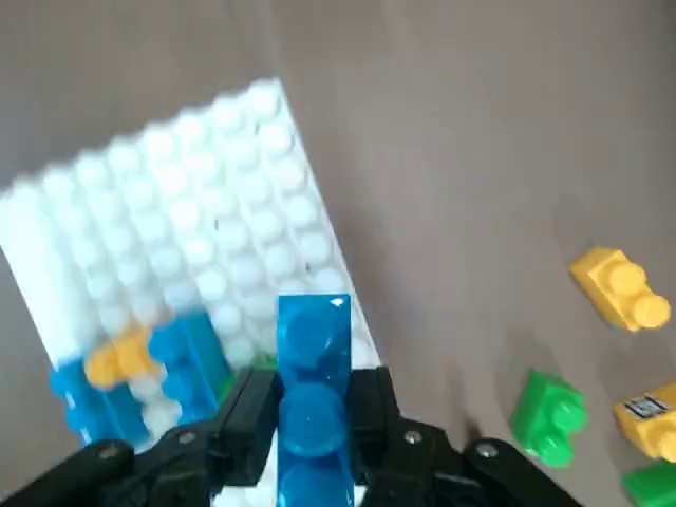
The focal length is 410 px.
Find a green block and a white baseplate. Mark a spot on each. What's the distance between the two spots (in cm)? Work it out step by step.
Green block: at (550, 412), depth ≈ 33.0 cm
White baseplate: at (198, 210), depth ≈ 34.2 cm
Gap across the image ≈ 33.4 cm
Depth gap = 34.2 − 33.0 = 1.2 cm
Total distance = √(gap across the image² + depth gap²) = √(33.4² + 1.2²) = 33.4 cm
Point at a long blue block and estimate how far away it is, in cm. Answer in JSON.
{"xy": [99, 414], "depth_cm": 33.2}
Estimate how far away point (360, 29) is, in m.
0.352
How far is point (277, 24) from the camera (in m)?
0.355
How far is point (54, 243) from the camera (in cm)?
35.6
